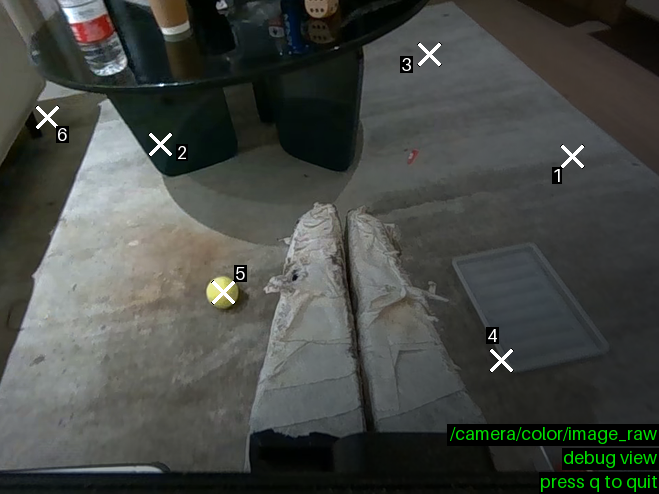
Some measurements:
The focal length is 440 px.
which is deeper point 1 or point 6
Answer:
Point 6.
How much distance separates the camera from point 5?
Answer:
0.90 meters.
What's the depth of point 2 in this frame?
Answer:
1.19 meters.
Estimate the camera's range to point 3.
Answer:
1.67 meters.
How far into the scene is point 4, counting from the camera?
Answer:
0.80 meters.
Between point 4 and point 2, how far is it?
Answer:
0.99 meters.
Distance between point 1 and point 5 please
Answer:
0.96 meters.
